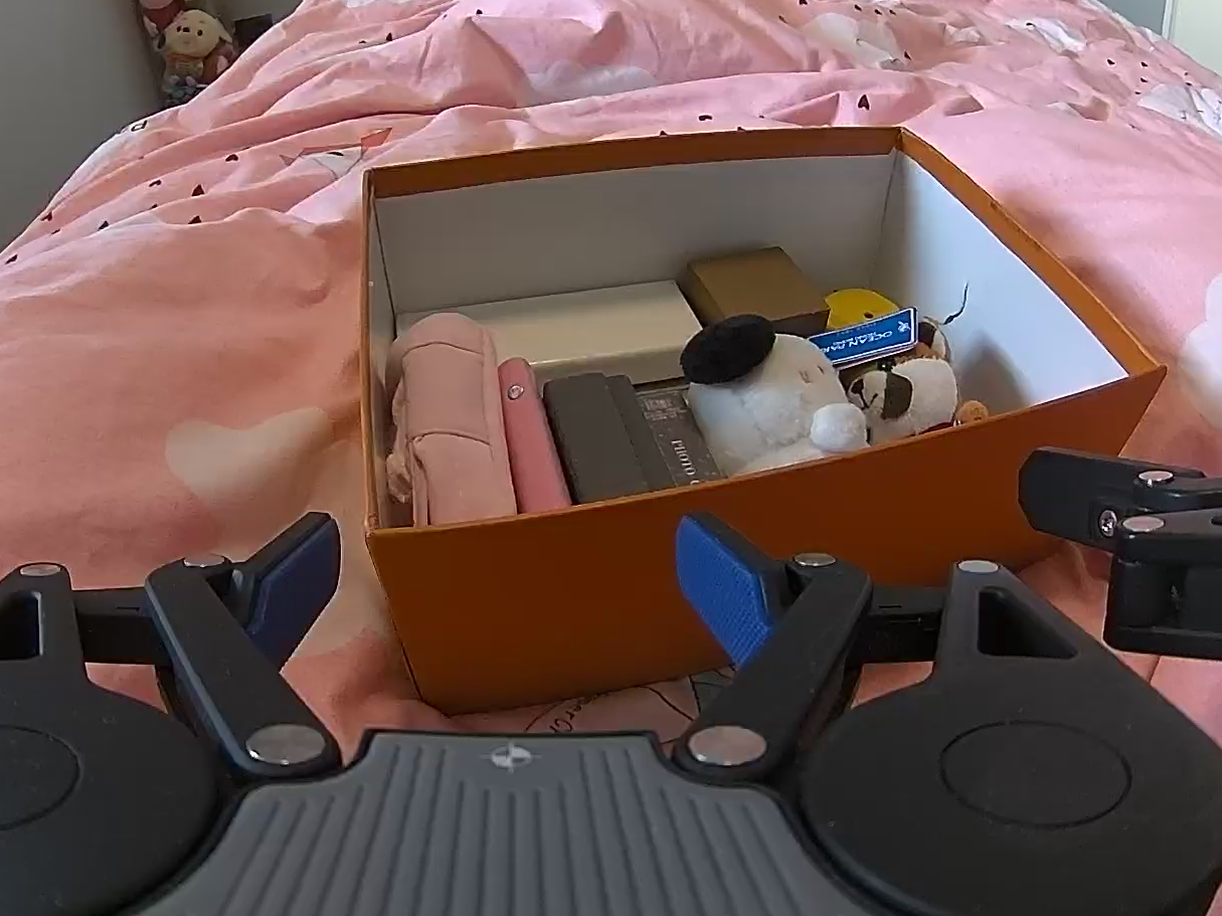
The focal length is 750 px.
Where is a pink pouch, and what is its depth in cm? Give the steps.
Location: (447, 463)
Endpoints: (394, 425), (501, 410)
Apparent size = sqrt((501 - 394)^2 + (425 - 410)^2) = 108 px
True size ≈ 3.7 cm
Depth = focal length * true size / apparent size = 750 * 3.7 / 108 = 25.7 cm
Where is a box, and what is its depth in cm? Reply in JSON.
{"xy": [558, 603], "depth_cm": 20.5}
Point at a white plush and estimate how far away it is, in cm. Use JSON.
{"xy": [788, 412], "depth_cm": 26.3}
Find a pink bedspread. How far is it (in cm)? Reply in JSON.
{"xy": [140, 389], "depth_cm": 25.4}
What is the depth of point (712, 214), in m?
0.39
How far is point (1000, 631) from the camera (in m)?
0.07
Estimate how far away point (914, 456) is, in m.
0.20
